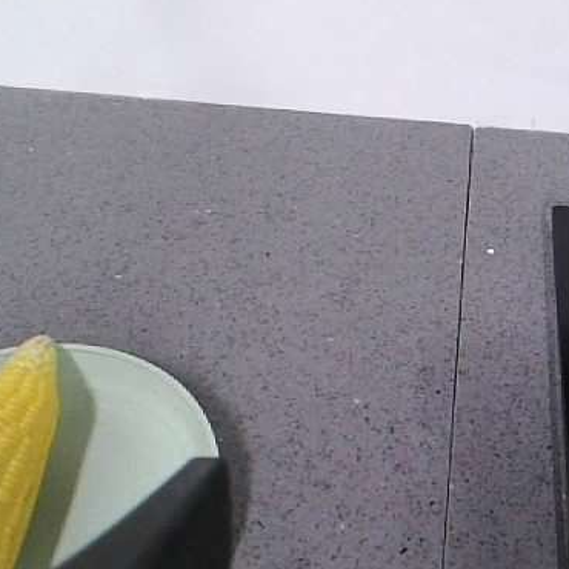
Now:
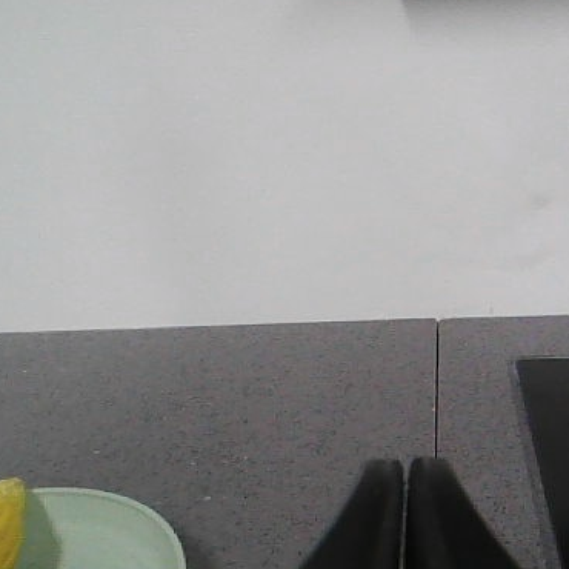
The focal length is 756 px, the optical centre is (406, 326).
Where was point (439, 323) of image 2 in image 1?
[474, 133]
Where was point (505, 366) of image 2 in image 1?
[539, 209]
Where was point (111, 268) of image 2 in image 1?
[114, 28]
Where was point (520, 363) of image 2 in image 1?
[556, 209]
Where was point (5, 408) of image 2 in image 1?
[16, 200]
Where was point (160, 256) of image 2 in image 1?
[169, 20]
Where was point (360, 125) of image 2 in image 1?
out of view
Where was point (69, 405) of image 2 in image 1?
[84, 204]
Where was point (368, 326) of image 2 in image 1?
[397, 130]
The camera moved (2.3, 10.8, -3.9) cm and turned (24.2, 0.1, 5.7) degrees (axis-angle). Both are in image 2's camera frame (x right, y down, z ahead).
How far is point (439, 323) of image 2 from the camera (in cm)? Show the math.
In image 1: (474, 133)
Lens distortion: small
With the camera's turn undone = (474, 133) rotated by (-24.2, -0.1, -5.7) degrees = (468, 451)
Disparity in y = 451 − 323 = 128 px
Pixels from centre = 451 − 326 = 125 px
Depth = (focal length × move down − pixels from centre × move ahead) / disparity = (756 × 10.8 − 125 × (-3.9)) / 128 = (8164.8 − (-487.5)) / 128 = 8652.3 / 128 = 67.6 cm
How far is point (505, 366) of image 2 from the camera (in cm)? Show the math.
In image 1: (539, 209)
Lens distortion: small
With the camera's turn undone = (539, 209) rotated by (-24.2, -0.1, -5.7) degrees = (544, 521)
Disparity in y = 521 − 366 = 155 px
Pixels from centre = 521 − 326 = 195 px
Depth = (focal length × move down − pixels from centre × move ahead) / disparity = (756 × 10.8 − 195 × (-3.9)) / 155 = (8164.8 − (-760.5)) / 155 = 8925.3 / 155 = 57.6 cm
